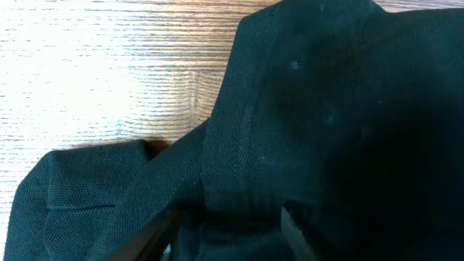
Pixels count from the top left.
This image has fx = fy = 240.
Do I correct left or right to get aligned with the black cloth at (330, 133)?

Right

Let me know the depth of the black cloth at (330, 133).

Approx. 10.8cm

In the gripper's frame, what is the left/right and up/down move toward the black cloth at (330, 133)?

Right: 4.6cm and up: 2.4cm

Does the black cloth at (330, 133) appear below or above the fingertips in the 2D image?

Above

